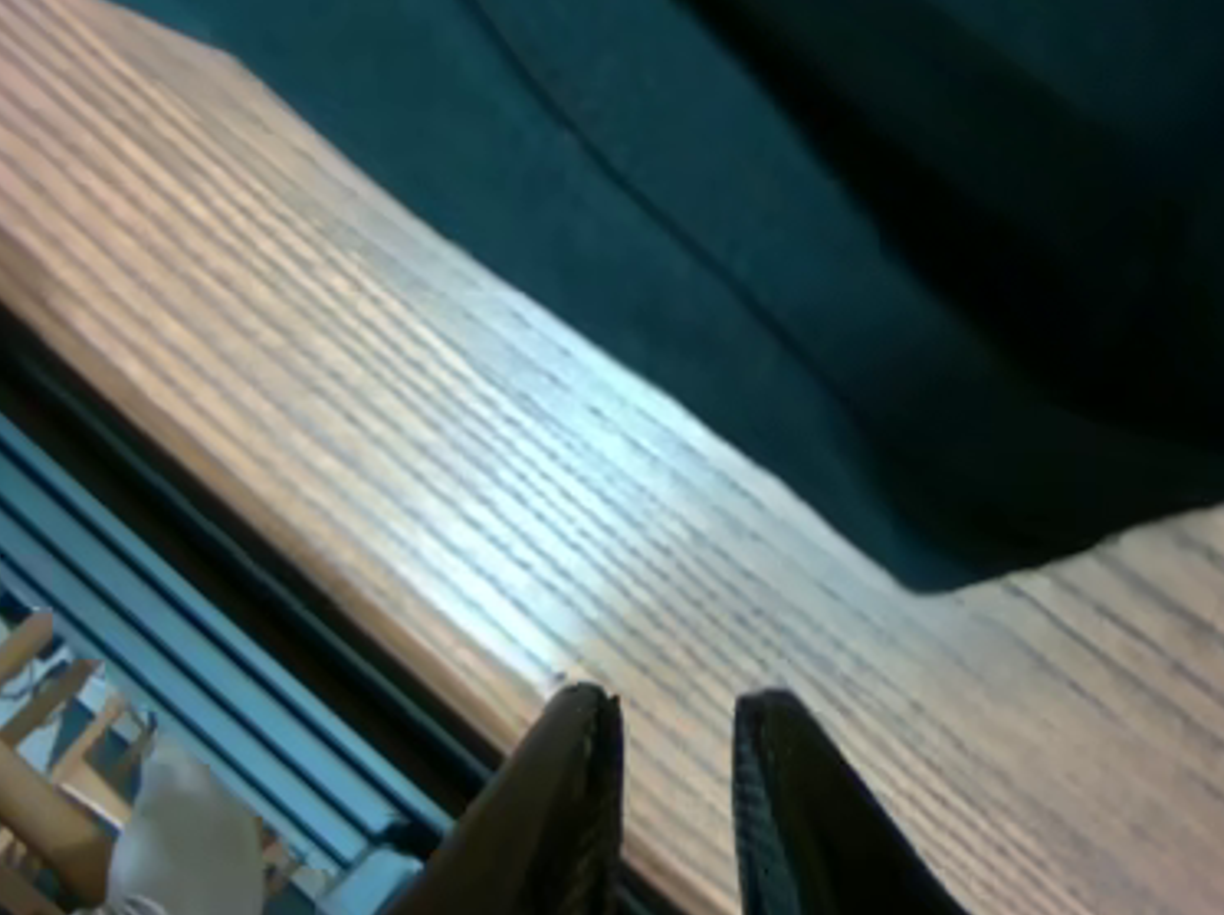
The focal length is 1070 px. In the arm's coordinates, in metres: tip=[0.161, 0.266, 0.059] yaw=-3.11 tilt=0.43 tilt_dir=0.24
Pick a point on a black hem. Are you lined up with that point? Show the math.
Black hem: pixel (664, 96)
Spot straight below the gripper: (858, 410)
Offset right in the image ≈ -0.031 m
Offset up in the image ≈ 0.038 m
Image right, in the arm's axes = (cos(yaw), sin(yaw)) = (cos(-3.11), sin(-3.11)) = (-1.000, -0.032)
Image up, in the arm's axes = (-sin(yaw), cos(yaw)) = (0.032, -1.000)
Move = offset right · image right + offset up · image up = -0.031 · (-1.000, -0.032) + 0.038 · (0.032, -1.000) = (0.032, -0.037) m
Goal = tip + move = (0.161, 0.266) + (0.032, -0.037) = (0.193, 0.229) m
Distance to move = √(0.032² + (-0.037)²) = 0.049 m
Lined up (within 0.02 m)? 0.049 ≥ 0.02, so no
